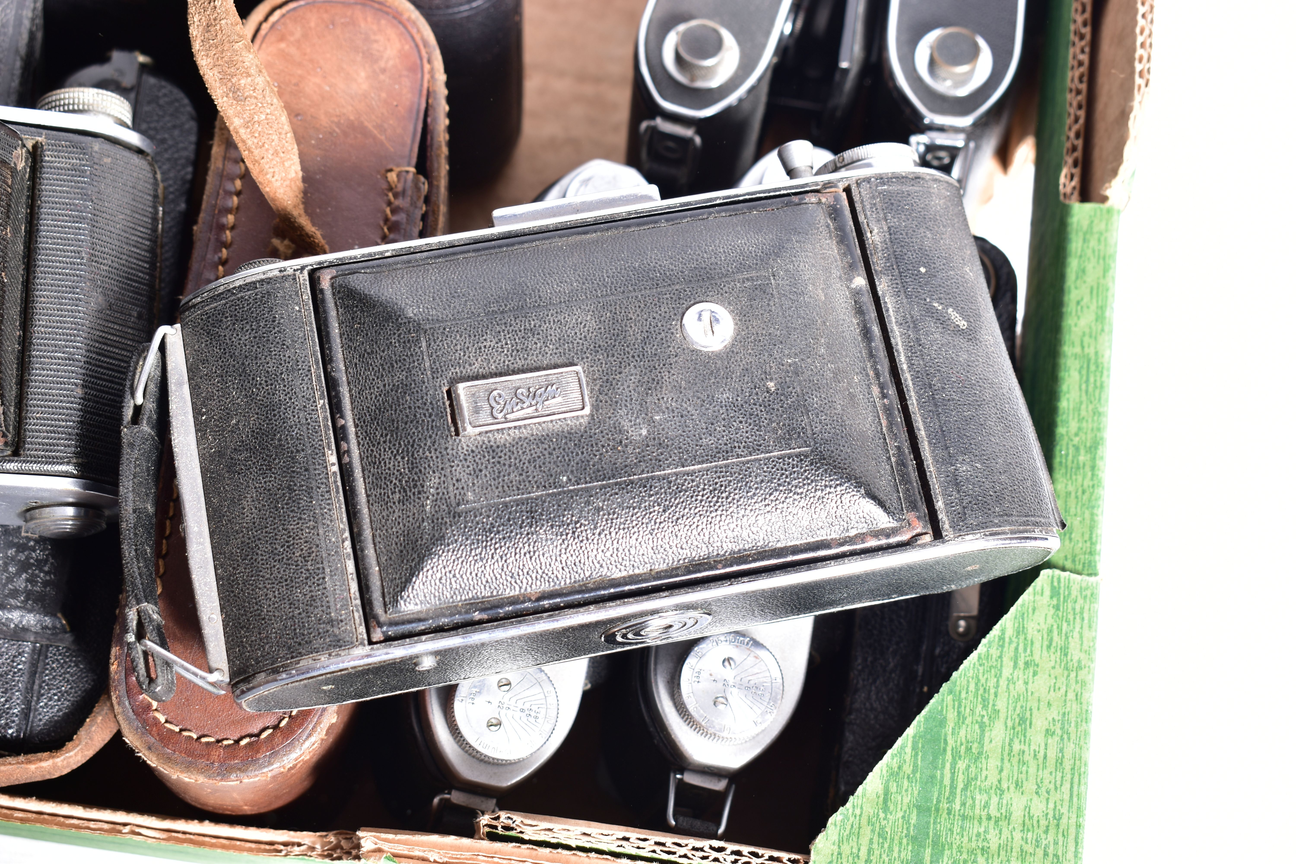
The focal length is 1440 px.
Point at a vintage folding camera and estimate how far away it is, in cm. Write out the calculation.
Location: (588, 431)
Edges: (128, 509), (1010, 367)
Size in the image = sqrt((1010 - 128)^2 + (509 - 367)^2) = 893 px
True size ≈ 16.8 cm
Distance = focal length * true size / size in the image = 1440 * 16.8 / 893 = 27.1 cm
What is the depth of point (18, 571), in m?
0.32
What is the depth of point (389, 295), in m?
0.27
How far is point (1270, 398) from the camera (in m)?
0.37
